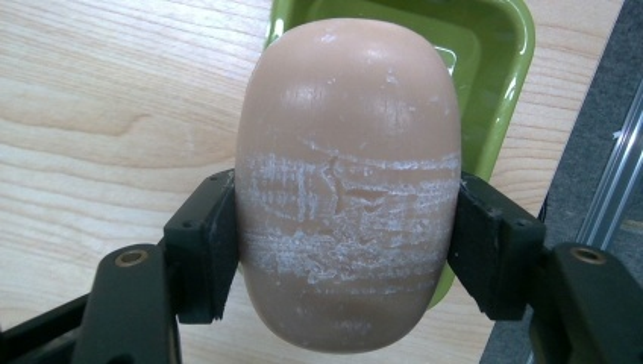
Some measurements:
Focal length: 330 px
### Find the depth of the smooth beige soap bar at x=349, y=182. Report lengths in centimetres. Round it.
7 cm or so.

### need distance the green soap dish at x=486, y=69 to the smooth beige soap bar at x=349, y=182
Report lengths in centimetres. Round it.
Roughly 10 cm in a straight line.

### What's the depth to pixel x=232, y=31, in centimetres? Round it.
Close to 15 cm.

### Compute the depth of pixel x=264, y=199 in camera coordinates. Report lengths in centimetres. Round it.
Looks like 7 cm.

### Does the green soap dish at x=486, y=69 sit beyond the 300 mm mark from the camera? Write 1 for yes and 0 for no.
0

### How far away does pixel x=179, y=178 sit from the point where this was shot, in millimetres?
Looks like 159 mm.

